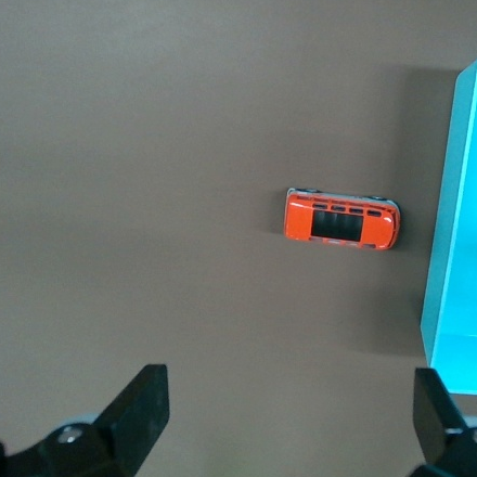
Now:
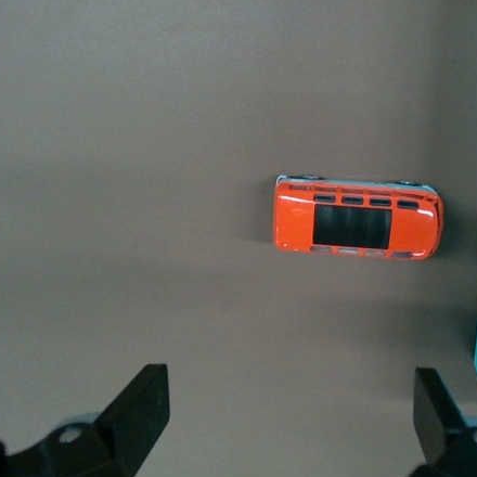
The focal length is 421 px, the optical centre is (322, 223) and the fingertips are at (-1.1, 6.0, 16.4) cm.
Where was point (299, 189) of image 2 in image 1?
[303, 198]
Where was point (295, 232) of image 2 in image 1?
[299, 227]
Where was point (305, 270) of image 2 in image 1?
[303, 254]
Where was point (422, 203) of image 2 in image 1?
[384, 212]
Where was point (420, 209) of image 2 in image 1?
[382, 217]
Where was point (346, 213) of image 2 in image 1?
[333, 217]
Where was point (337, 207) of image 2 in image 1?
[328, 212]
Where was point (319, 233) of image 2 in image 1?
[315, 229]
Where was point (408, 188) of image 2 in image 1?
[376, 201]
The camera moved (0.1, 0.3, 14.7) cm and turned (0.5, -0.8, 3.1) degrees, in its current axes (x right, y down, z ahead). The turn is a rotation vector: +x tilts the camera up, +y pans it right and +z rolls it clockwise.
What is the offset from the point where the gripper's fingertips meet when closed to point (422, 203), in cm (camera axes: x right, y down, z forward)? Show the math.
Same point in image 1: (384, 212)
Lens distortion: small
With the camera's turn undone = (384, 212) rotated by (-0.5, 0.8, -3.1) degrees = (389, 212)
Shift in x = 389 - 422 = -33 px
Pixels from centre = 389 - 322 = 67 px
Depth = (focal length · move right - pixels from centre · move ahead) / shift = (421 · 0.1 - 67 · 14.7) / (-33) = (42.1 - 984.9) / (-33) = -942.8 / (-33) = 28.6 cm
Right of the camera = (x - centre x) · depth / focal length = (422 - 322) · 28.6 / 421 = 6.8 cm
Down from the camera = (y - centre y) · depth / focal length = (203 - 223) · 28.6 / 421 = -1.4 cm
Offset = (right, down, depth) - fingertips = (6.8, -1.4, 28.6) - (-1.1, 6.0, 16.4) = (7.9, -7.4, 12.2) cm
Between the fingers? no
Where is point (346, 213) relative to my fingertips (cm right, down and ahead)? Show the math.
Same point in image 1: (333, 217)
Lens distortion: small
With the camera's turn undone = (333, 217) rotated by (-0.5, 0.8, -3.1) degrees = (339, 220)
Shift in x = 339 - 346 = -7 px, too small to triangulate
Depth by eye ≈ 27.5 cm
Right of the camera = (x - centre x) · depth / focal length = (346 - 322) · 27.5 / 421 = 1.6 cm
Down from the camera = (y - centre y) · depth / focal length = (213 - 223) · 27.5 / 421 = -0.7 cm
Offset = (right, down, depth) - fingertips = (1.6, -0.7, 27.5) - (-1.1, 6.0, 16.4) = (2.7, -6.7, 11.1) cm
Between the fingers? no
